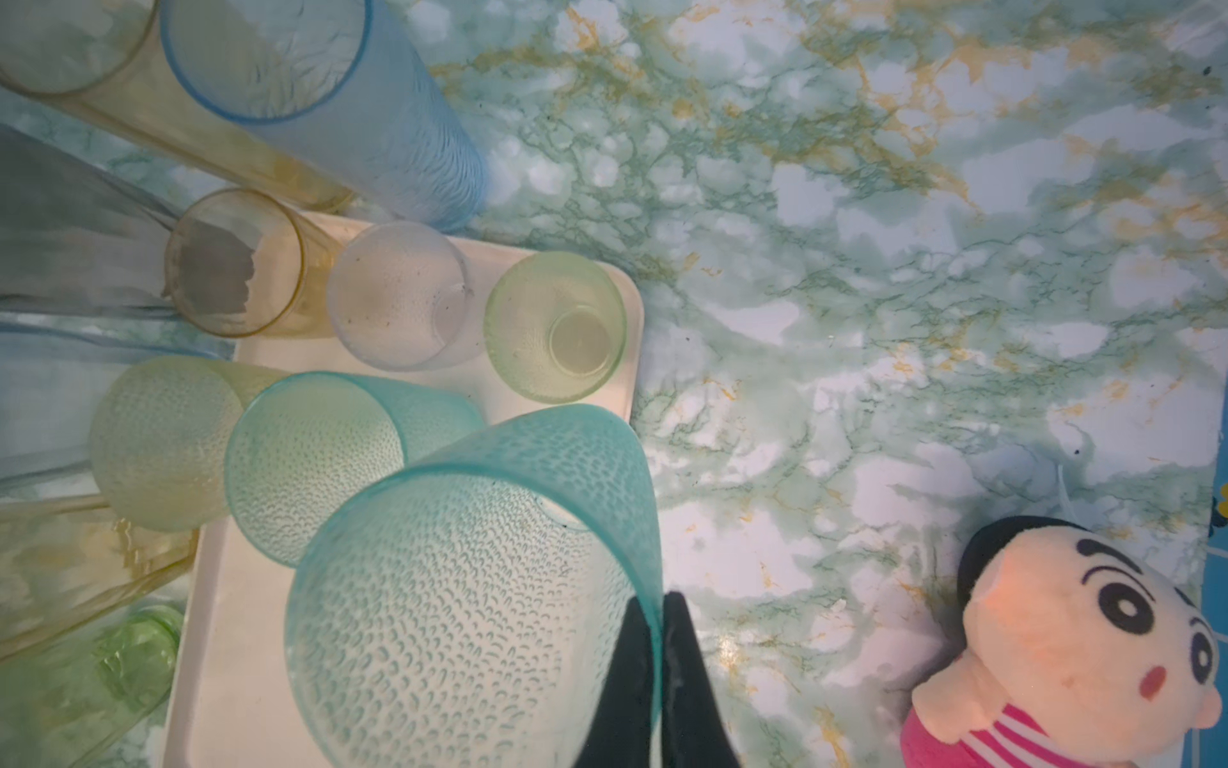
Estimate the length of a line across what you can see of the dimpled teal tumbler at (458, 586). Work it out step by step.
True size ≈ 7.8 cm
Edge pixels: (292, 586), (661, 586)
Size in the image = 661 − 292 = 369 px
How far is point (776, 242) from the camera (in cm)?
30.2
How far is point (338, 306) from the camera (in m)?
0.22
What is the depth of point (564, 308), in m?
0.22
